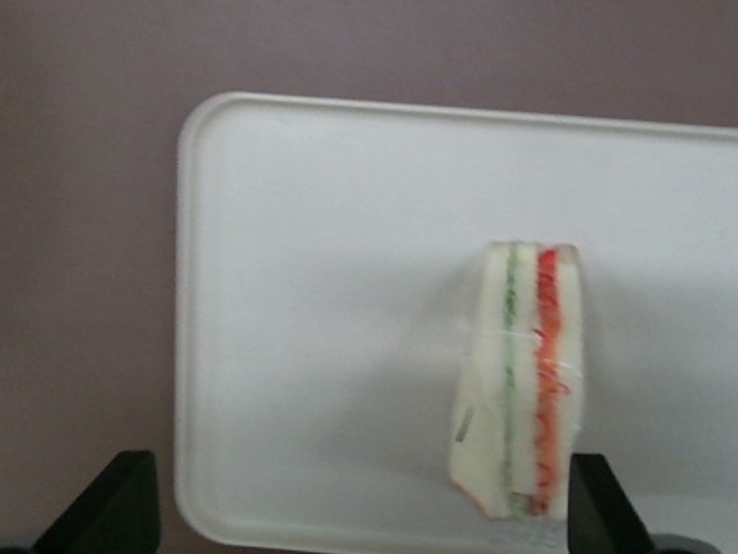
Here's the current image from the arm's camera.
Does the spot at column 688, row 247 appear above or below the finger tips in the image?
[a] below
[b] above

b

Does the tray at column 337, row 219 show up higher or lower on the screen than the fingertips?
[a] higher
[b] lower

a

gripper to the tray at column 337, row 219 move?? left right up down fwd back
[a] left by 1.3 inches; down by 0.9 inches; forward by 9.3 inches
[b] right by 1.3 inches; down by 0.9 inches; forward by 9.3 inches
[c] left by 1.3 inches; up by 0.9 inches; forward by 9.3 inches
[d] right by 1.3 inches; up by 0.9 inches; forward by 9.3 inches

c

